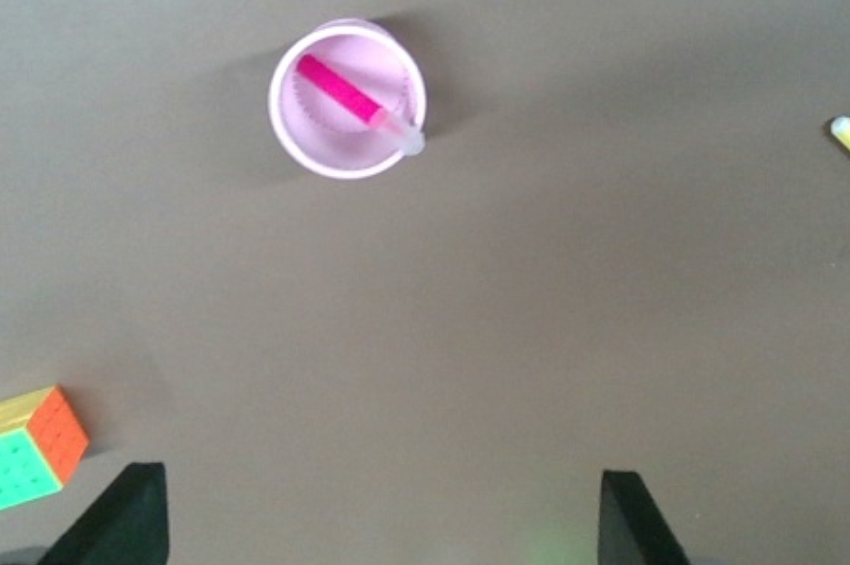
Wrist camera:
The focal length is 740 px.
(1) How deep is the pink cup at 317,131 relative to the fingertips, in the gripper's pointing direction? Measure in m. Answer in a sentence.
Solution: For the fingertips to be even with the pink cup at 317,131, the arm must advance 0.353m.
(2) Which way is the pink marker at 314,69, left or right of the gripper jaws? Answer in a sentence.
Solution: To bring the tool in line with the pink marker at 314,69, nudge it left.
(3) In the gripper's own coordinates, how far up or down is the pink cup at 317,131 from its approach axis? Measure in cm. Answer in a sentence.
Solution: The gripper's vertical error to the pink cup at 317,131, expressed in its own frame, is 9.9cm up.
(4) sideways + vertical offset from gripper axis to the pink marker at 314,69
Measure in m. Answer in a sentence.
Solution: To center the pink marker at 314,69 on the tool axis, the gripper moves 0.067m to the left and 0.140m up.
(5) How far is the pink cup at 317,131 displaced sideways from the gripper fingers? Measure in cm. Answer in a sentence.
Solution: The left/right displacement of the pink cup at 317,131 relative to the tool tip is 6.8cm to the left.
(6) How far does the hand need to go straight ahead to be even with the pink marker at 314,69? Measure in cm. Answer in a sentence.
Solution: The forward distance from the fingertips along the tool axis to the pink marker at 314,69 is 33.5cm.
